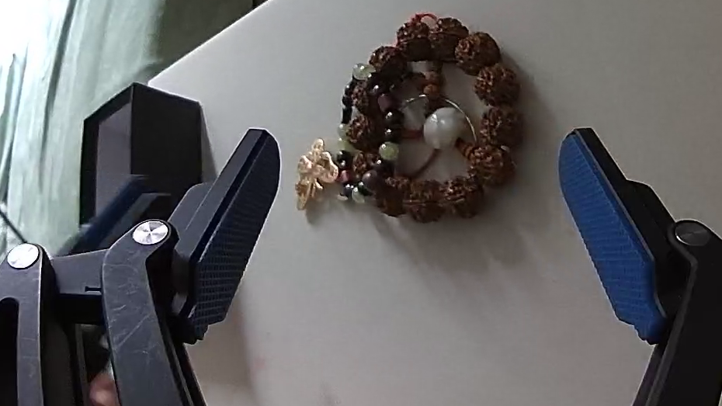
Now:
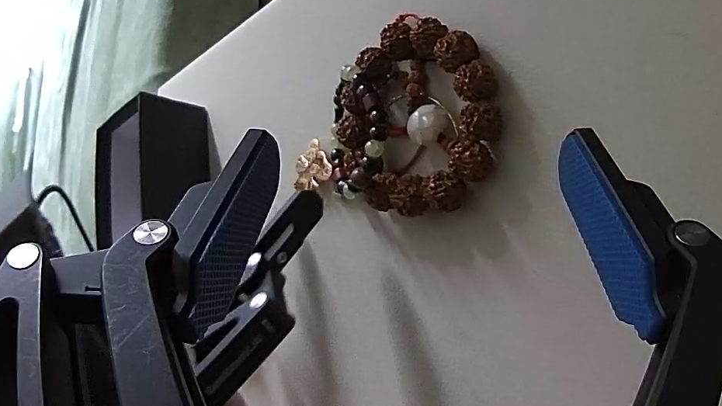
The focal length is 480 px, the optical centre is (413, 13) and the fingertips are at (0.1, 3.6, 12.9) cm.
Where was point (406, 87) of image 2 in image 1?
[423, 88]
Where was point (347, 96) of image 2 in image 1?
[359, 96]
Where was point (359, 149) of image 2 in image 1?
[371, 151]
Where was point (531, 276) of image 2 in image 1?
[546, 282]
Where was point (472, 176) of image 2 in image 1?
[492, 182]
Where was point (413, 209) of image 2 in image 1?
[428, 215]
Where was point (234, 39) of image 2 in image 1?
[232, 34]
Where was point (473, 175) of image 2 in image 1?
[493, 181]
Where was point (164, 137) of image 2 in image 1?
[156, 131]
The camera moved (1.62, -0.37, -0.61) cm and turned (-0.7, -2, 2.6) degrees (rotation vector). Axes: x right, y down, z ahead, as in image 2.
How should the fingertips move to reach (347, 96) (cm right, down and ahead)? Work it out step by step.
Same point in image 1: (359, 96)
Lens distortion: small
With the camera's turn undone = (359, 96) rotated by (0.7, 2, -2.6) degrees = (380, 92)
Disparity in x = 380 − 347 = 33 px
Pixels from centre = 380 − 413 = -33 px
Depth = (focal length × move right − pixels from centre × move ahead) / disparity = (480 × 1.62 − (-33) × (-0.61)) / 33 = (777.6 − 20.13) / 33 = 757.47 / 33 = 23.0 cm
Right of the camera = (x − centre x) × depth / focal length = (347 − 413) × 23.0 / 480 = -3.2 cm
Down from the camera = (y − centre y) × depth / focal length = (96 − 13) × 23.0 / 480 = 4.0 cm
Offset = (right, down, depth) − fingertips = (-3.2, 4.0, 23.0) − (0.1, 3.6, 12.9) = (-3.3, 0.4, 10.1) cm
Would the fingertips close on that exact spot? no
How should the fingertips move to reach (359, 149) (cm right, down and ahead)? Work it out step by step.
Same point in image 1: (371, 151)
Lens distortion: small
With the camera's turn undone = (371, 151) rotated by (0.7, 2, -2.6) degrees = (394, 146)
Disparity in x = 394 − 359 = 35 px
Pixels from centre = 394 − 413 = -19 px
Depth = (focal length × move right − pixels from centre × move ahead) / disparity = (480 × 1.62 − (-19) × (-0.61)) / 35 = (777.6 − 11.59) / 35 = 766.01 / 35 = 21.9 cm
Right of the camera ≈ -2.6 cm
Down from the camera ≈ 6.4 cm
Offset = (right, down, depth) − fingertips = (-2.6, 6.4, 21.9) − (0.1, 3.6, 12.9) = (-2.7, 2.8, 9.0) cm
Would the fingertips close on that exact spot? no
